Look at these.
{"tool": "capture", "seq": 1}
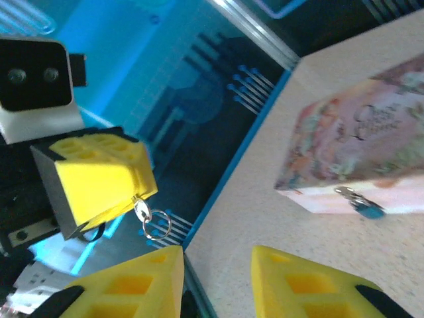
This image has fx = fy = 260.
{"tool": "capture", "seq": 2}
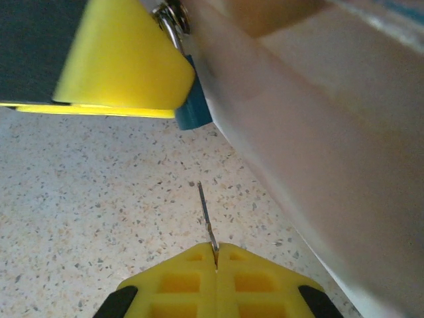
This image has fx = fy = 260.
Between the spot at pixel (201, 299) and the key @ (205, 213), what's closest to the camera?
the spot at pixel (201, 299)
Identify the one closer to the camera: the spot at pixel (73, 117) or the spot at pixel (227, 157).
the spot at pixel (227, 157)
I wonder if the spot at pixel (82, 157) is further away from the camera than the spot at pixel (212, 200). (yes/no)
yes
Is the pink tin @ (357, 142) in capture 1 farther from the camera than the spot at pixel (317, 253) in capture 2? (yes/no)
yes
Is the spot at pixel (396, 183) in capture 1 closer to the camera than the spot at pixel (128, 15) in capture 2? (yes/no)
no
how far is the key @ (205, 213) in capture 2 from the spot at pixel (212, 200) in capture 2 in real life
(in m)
roughly 0.009m
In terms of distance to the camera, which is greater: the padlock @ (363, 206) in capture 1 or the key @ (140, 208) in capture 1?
the padlock
